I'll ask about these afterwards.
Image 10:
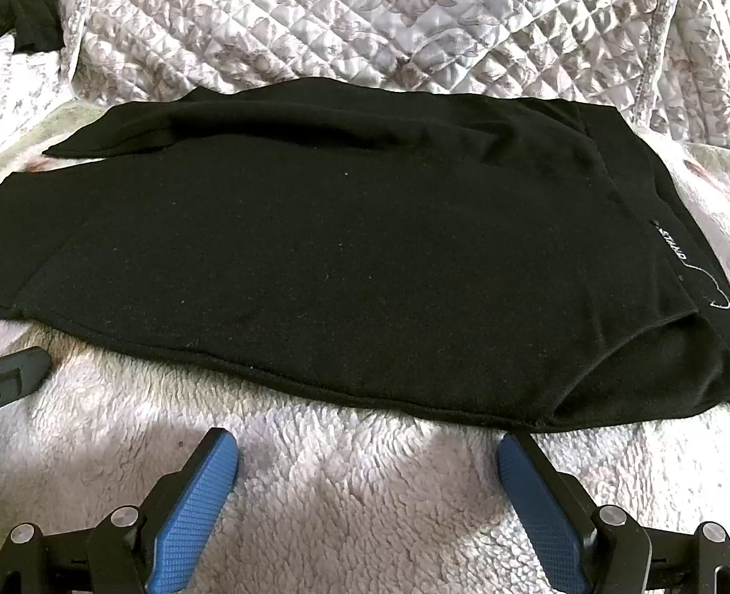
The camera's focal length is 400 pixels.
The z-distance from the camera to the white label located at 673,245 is 18cm.
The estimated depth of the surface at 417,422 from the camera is 12cm.
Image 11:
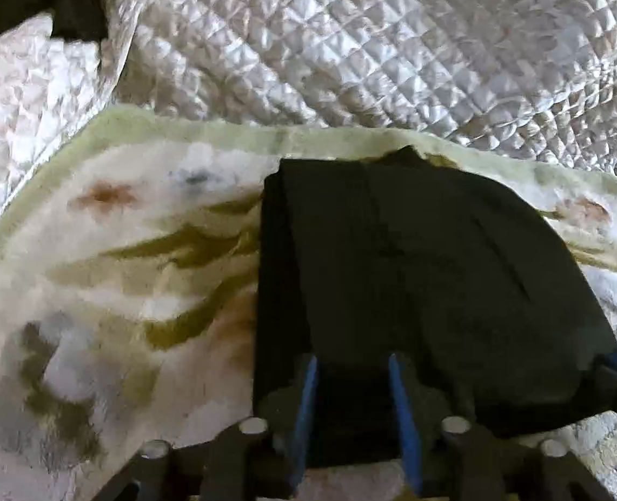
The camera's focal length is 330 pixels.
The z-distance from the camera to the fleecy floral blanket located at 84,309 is 16cm.
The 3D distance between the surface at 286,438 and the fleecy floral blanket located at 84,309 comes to 15cm.
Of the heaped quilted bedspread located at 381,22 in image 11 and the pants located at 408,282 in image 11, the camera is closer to the pants.
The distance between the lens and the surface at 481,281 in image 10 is 16cm.
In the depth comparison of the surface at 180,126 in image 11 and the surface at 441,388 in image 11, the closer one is the surface at 441,388 in image 11.
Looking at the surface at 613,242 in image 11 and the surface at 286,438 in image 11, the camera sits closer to the surface at 286,438 in image 11.
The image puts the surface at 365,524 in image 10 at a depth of 9cm.
